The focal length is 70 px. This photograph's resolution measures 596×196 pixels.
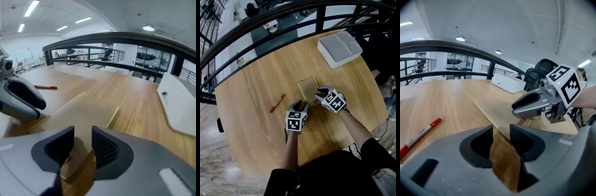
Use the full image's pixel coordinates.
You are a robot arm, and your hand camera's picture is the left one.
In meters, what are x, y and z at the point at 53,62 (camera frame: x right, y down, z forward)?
(-0.686, -0.555, 0.890)

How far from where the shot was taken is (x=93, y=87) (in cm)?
25.8

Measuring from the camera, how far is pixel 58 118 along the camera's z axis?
13.3 centimetres

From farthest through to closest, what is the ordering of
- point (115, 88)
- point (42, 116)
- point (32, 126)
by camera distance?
1. point (115, 88)
2. point (42, 116)
3. point (32, 126)

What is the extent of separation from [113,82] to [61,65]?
53.7cm

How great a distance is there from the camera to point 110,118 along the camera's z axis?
0.151 m

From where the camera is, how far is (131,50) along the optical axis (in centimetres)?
525.5

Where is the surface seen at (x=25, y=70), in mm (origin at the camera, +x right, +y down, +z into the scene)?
(-5061, -1928, 3201)

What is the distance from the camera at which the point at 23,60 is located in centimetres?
280.4

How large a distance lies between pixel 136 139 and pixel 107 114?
91mm

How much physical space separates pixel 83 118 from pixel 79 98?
67 mm

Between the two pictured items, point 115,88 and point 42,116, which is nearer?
point 42,116

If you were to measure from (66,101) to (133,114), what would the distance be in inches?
6.81

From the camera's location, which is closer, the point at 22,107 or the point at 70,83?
the point at 22,107

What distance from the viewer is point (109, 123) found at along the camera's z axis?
0.141m

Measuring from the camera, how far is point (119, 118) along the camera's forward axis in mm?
154

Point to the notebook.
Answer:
[81, 108]

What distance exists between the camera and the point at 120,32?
0.359m
